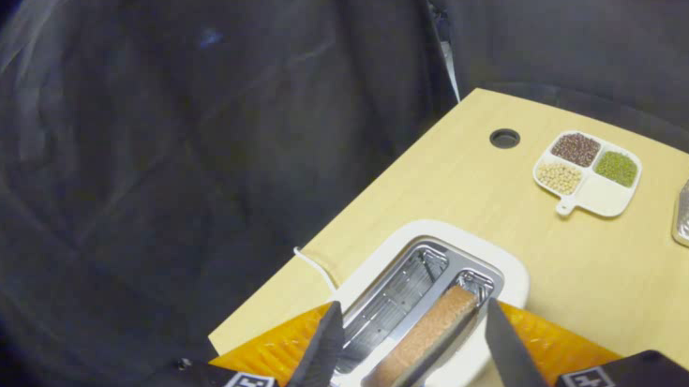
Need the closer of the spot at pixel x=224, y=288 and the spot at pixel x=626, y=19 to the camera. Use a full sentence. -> Comparing the spot at pixel x=224, y=288 with the spot at pixel x=626, y=19, the nearer to the camera is the spot at pixel x=626, y=19.
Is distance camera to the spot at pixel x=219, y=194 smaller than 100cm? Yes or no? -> yes
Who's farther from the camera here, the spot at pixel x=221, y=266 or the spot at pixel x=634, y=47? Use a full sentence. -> Comparing the spot at pixel x=634, y=47 and the spot at pixel x=221, y=266, the more distant object is the spot at pixel x=221, y=266.
